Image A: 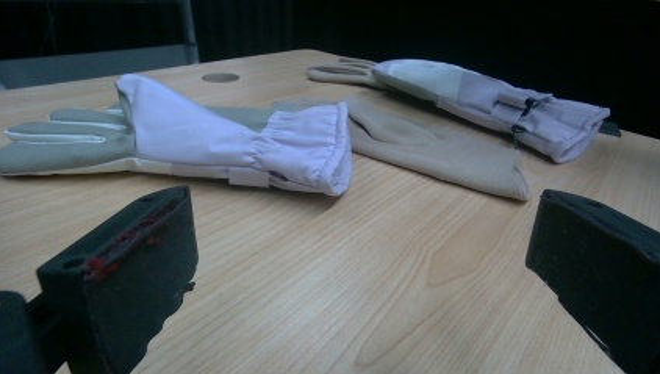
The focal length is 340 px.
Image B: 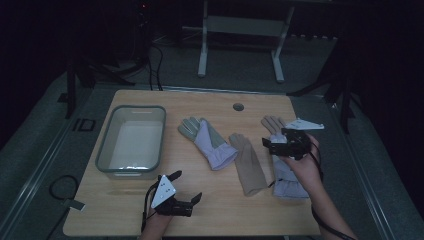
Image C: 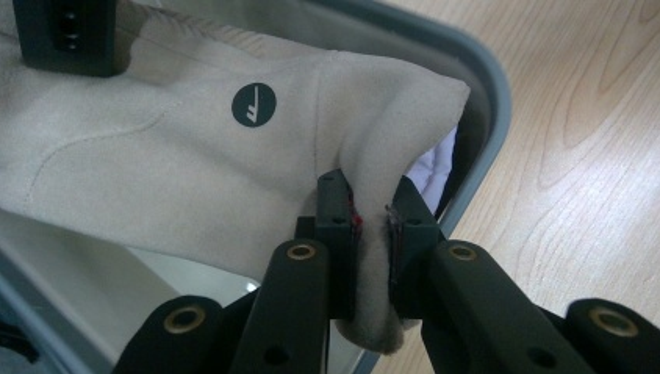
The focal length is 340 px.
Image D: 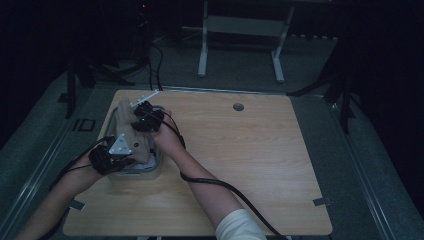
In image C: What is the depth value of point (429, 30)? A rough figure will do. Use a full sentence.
Measured from the camera, point (429, 30) is 133mm away.

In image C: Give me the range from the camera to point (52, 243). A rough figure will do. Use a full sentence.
Point (52, 243) sits 197mm from the camera.

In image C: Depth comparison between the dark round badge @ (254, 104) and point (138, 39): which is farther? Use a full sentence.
Of the pair the dark round badge @ (254, 104) and point (138, 39), the one farther out is point (138, 39).

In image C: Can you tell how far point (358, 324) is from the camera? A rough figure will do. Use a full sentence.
Point (358, 324) is at a depth of 86mm.

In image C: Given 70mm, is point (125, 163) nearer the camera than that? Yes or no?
no

